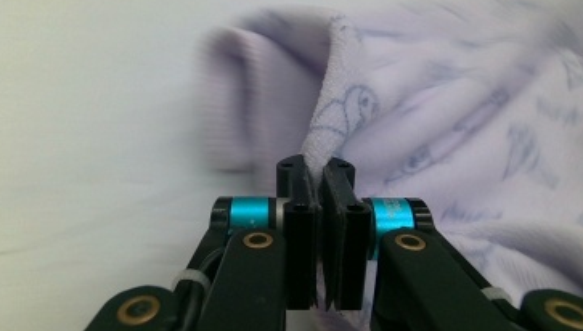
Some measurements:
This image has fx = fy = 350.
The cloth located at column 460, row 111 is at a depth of 0.179 m.
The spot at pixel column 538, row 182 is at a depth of 0.166 m.
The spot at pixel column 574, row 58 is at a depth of 0.228 m.
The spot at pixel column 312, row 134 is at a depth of 0.117 m.
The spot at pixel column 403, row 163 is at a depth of 0.155 m.
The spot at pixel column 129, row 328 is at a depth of 0.052 m.
